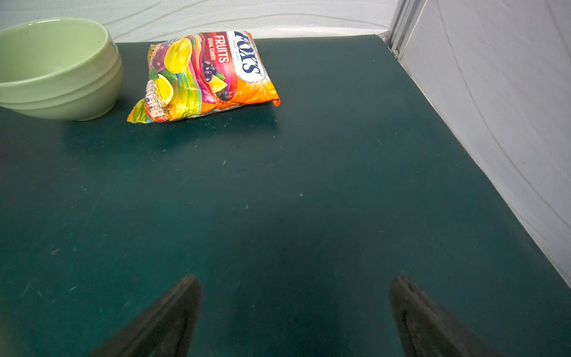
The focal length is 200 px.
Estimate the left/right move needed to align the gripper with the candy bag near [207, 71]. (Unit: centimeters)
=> left 10.0 centimeters
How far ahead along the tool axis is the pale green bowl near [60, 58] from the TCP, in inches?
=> 7.8 inches
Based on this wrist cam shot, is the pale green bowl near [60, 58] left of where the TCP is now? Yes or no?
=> yes
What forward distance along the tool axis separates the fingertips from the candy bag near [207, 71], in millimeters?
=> 186 millimeters
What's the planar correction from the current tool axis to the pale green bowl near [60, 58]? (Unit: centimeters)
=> left 27.3 centimeters / up 9.7 centimeters
